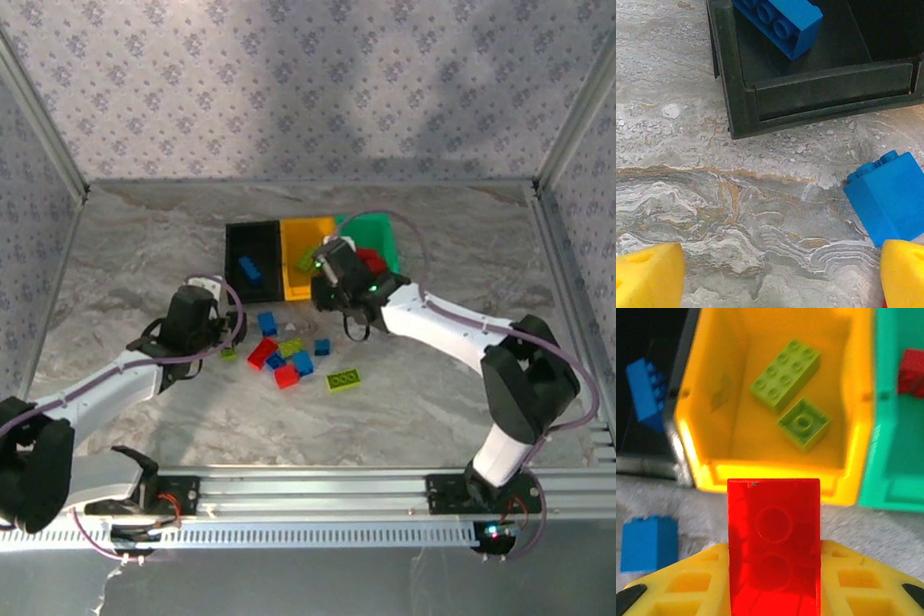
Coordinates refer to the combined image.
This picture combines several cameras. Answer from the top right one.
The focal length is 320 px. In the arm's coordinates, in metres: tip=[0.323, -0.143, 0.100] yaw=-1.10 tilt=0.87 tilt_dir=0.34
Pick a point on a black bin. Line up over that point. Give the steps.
Black bin: pixel (830, 95)
Where the gripper would land: (757, 267)
Gap right in the image ≈ 0.034 m
Gap up in the image ≈ 0.084 m
Image right, in the arm's axes = (cos(yaw), sin(yaw)) = (cos(-1.10), sin(-1.10)) = (0.454, -0.891)
Image up, in the arm's axes = (-sin(yaw), cos(yaw)) = (0.891, 0.454)
Move = gap right × image right + gap up × image up = 0.034 × (0.454, -0.891) + 0.084 × (0.891, 0.454) = (0.090, 0.008) m
New position = tip + move = (0.323, -0.143) + (0.090, 0.008) = (0.413, -0.135) m
Length of the move = √(0.090² + 0.008²) = 0.090 m
Lined up before moving (within 0.02 m)? 0.090 ≥ 0.02, so no
